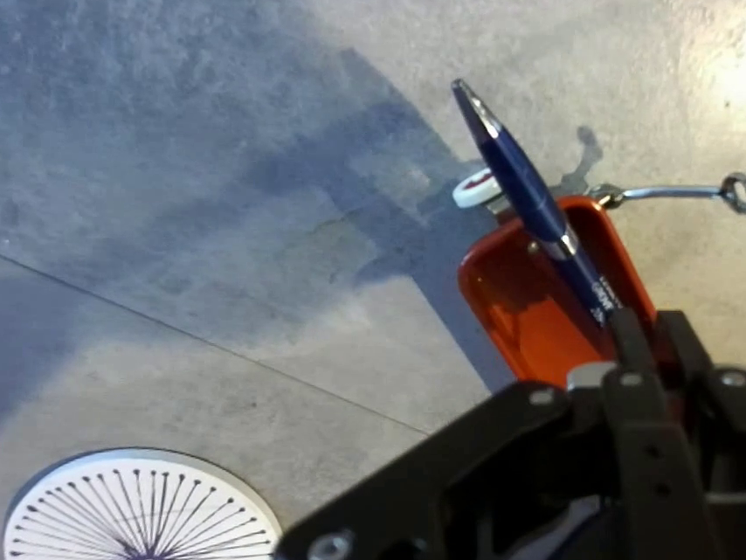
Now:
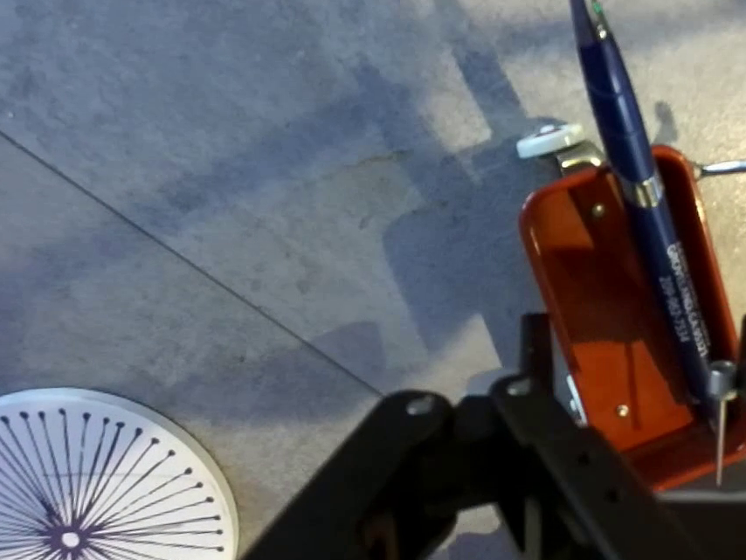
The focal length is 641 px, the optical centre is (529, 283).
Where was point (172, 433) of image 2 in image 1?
[209, 473]
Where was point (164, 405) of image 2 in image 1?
[198, 450]
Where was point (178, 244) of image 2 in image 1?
[177, 321]
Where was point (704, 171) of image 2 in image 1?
[624, 196]
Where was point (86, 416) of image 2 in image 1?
[136, 472]
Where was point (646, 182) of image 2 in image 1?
[562, 238]
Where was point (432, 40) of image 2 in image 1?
[359, 110]
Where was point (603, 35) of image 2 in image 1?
[495, 133]
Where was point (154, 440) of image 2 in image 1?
[196, 481]
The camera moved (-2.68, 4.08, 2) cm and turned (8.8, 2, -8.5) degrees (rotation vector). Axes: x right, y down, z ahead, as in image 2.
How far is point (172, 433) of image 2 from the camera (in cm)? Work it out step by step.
Same point in image 1: (209, 473)
Lens distortion: small
Without the rotation = (209, 473) rotated by (-8.8, -2, 8.5) degrees = (128, 534)
Parallax in y = 534 - 433 = 101 px
Pixels from centre = 534 - 283 = 251 px
Depth = (focal length * move down - pixels from centre * move ahead) / parallax = (641 * 4.08 - 251 * 2) / 101 = (2615.28 - 502) / 101 = 2113.28 / 101 = 20.9 cm
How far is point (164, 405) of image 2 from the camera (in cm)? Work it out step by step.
Same point in image 1: (198, 450)
Lens distortion: small
Without the rotation = (198, 450) rotated by (-8.8, -2, 8.5) degrees = (122, 507)
Parallax in y = 507 - 405 = 102 px
Pixels from centre = 507 - 283 = 224 px
Depth = (focal length * move down - pixels from centre * move ahead) / parallax = (641 * 4.08 - 224 * 2) / 102 = (2615.28 - 448) / 102 = 2167.28 / 102 = 21.2 cm
